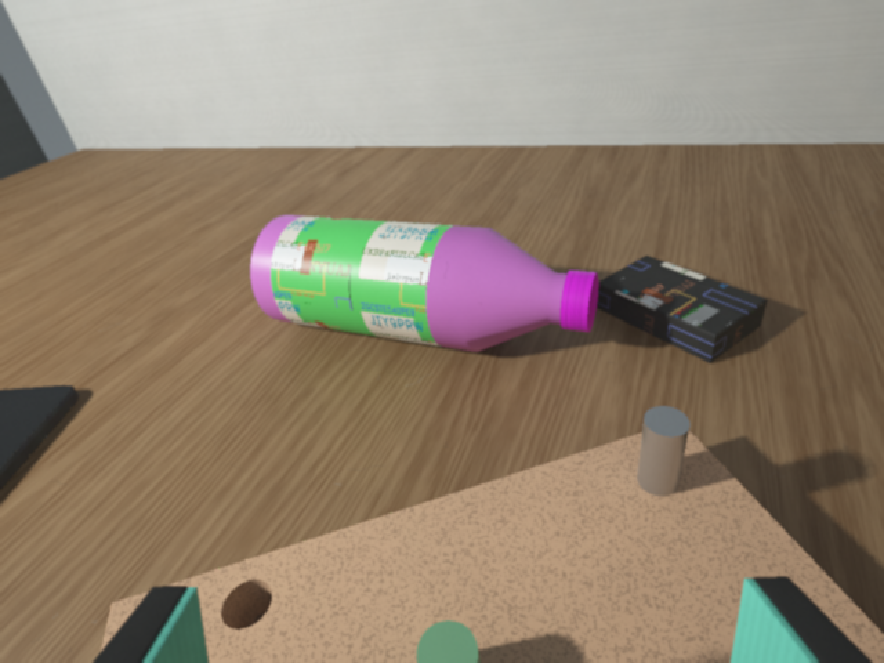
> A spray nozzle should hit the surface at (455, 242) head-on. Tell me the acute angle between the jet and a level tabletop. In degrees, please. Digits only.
77
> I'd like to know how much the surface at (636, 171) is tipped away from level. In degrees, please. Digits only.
0
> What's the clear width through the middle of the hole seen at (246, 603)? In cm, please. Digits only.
1.7
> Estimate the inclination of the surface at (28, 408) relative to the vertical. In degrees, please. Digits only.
90
